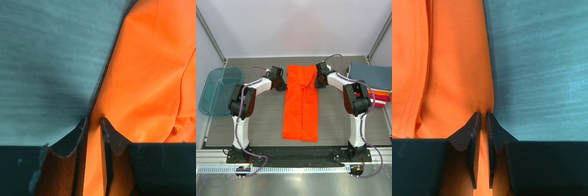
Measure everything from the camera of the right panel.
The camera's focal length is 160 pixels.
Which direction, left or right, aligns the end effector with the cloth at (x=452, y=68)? left
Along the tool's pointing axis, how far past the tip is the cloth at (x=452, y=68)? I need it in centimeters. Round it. Approx. 2 cm.
